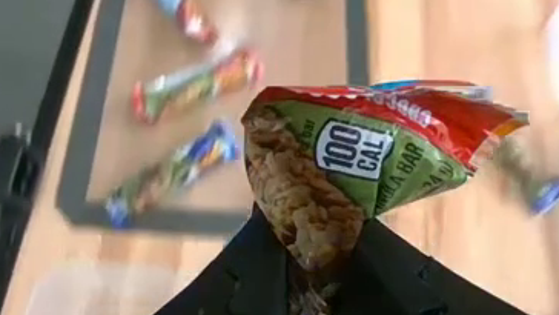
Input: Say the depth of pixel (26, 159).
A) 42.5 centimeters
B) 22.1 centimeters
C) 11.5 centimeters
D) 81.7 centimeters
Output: A)
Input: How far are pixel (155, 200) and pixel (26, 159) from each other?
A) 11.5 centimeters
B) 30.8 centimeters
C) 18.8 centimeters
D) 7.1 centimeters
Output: A)
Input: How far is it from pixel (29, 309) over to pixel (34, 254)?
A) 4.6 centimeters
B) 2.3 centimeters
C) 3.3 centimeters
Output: A)
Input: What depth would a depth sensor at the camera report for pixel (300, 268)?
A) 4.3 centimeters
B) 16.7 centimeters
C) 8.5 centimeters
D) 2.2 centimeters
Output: C)
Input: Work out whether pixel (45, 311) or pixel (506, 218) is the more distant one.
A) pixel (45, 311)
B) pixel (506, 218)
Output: B)
